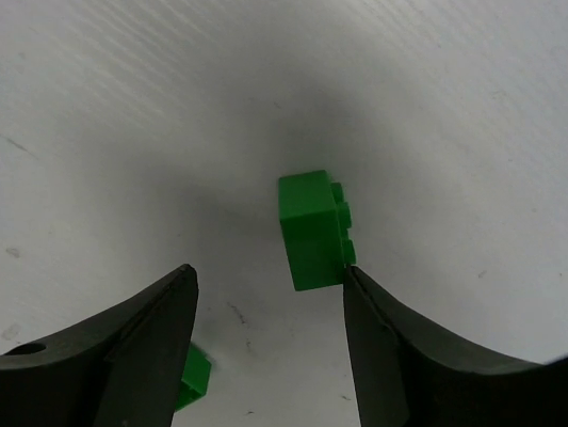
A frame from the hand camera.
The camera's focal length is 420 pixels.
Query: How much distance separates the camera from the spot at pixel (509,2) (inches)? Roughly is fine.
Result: The spot at pixel (509,2) sits 5 in from the camera.
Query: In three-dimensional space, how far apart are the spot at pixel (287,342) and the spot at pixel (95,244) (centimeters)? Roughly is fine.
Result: A string stretched from the spot at pixel (287,342) to the spot at pixel (95,244) would measure 10 cm.
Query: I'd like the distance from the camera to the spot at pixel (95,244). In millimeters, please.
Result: The range from the camera to the spot at pixel (95,244) is 181 mm.
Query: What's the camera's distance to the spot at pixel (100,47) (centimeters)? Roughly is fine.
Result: The distance between the lens and the spot at pixel (100,47) is 14 cm.
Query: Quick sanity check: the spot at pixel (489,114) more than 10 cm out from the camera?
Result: Yes.
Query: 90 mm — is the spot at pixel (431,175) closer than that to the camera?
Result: No.
